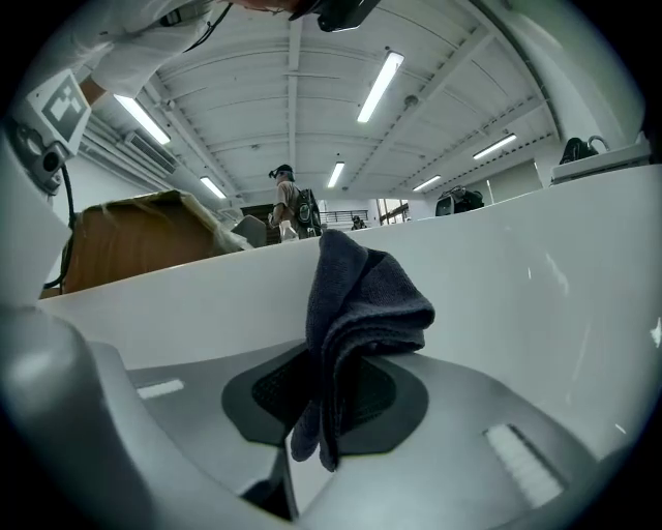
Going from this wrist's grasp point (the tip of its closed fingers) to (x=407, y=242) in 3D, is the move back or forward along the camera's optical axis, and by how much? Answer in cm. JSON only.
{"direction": "forward", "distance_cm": 6.3}

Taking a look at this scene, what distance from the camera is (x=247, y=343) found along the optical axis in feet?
0.36

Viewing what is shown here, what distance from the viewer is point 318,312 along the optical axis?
0.09 metres

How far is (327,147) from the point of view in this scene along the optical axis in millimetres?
2967

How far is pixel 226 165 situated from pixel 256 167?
0.71 metres

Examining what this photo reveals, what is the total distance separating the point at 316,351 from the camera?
0.08 meters

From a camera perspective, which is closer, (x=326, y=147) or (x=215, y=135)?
(x=215, y=135)

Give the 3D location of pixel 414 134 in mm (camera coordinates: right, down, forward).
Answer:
(1798, -2722, 2523)

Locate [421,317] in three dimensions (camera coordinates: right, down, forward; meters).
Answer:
(0.054, 0.033, 0.082)

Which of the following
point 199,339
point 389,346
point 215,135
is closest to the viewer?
point 389,346

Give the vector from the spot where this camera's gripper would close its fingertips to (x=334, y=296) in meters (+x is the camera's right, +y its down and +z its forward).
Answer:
(0.010, -0.032, -0.016)

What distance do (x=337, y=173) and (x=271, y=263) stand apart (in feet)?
13.64

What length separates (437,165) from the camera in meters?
3.52

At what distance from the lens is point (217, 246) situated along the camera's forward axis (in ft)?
0.54

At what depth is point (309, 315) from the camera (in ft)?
0.30

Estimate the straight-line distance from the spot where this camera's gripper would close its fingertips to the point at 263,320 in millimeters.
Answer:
49

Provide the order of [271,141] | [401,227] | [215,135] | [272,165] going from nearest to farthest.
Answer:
[401,227], [215,135], [271,141], [272,165]

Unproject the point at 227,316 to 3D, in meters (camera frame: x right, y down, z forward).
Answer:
(-0.083, 0.044, 0.109)

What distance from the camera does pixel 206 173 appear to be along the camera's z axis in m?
2.80

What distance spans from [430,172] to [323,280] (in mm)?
5508

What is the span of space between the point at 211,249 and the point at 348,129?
346.3cm

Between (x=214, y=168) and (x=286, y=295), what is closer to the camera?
(x=286, y=295)

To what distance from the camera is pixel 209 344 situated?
101 millimetres

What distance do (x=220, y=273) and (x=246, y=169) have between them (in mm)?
4270

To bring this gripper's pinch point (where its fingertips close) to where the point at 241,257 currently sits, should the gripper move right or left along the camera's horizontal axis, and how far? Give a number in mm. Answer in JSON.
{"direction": "left", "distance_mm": 67}

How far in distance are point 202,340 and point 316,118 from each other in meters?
3.26

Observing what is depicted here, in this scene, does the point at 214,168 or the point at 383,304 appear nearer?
the point at 383,304
